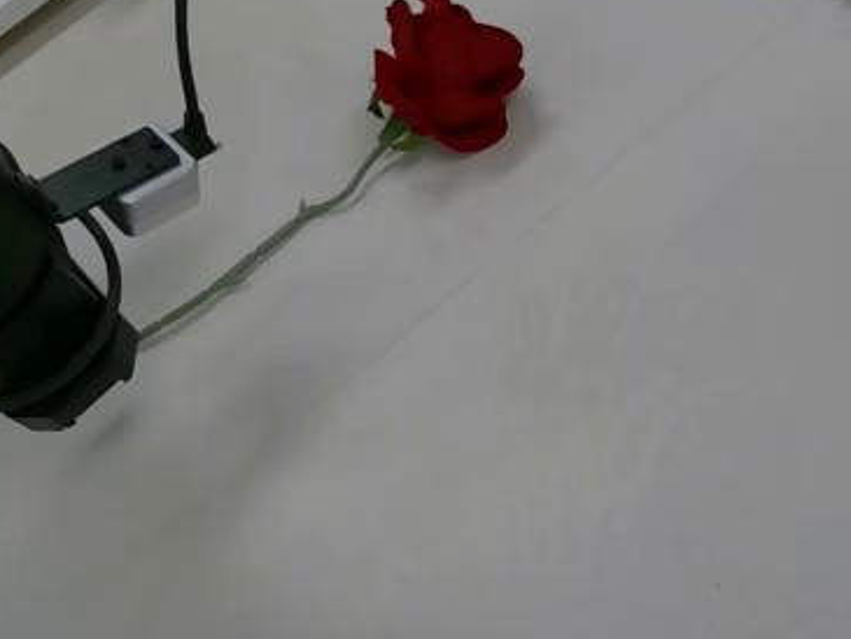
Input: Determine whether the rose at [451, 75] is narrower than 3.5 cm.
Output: no
